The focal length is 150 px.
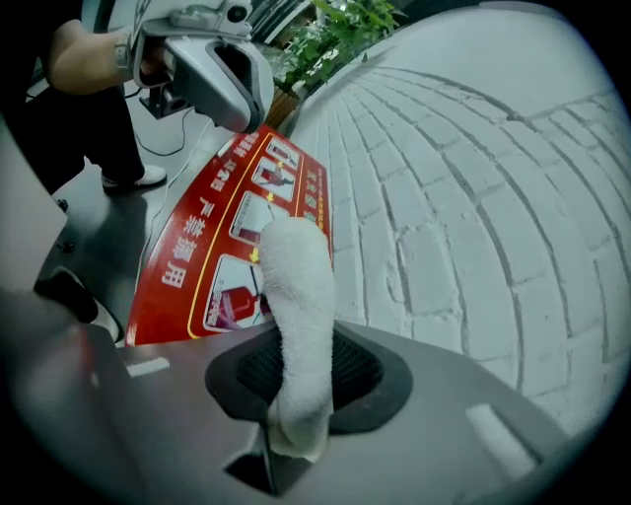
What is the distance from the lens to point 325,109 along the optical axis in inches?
31.82

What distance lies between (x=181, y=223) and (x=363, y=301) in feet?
0.786

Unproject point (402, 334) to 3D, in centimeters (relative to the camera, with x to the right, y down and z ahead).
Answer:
(10.9, 10.9, 15.5)

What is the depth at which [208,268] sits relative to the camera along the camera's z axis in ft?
0.349

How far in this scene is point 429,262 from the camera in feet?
0.538

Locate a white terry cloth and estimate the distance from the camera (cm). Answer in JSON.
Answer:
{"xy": [295, 287], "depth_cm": 8.6}

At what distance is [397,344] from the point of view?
60 mm

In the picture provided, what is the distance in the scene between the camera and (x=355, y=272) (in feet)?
0.795

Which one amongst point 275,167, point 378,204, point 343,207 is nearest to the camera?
point 275,167

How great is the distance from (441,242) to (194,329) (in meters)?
0.271

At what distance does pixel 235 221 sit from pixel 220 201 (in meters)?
0.026

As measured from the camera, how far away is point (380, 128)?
329 millimetres

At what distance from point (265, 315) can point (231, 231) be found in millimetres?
84

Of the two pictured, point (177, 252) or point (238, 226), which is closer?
point (177, 252)

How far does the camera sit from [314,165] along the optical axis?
0.952 ft

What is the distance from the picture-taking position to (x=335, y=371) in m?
0.075

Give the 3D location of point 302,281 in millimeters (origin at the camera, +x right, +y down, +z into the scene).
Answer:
(-8, 20, 87)

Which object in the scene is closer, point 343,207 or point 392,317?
point 392,317
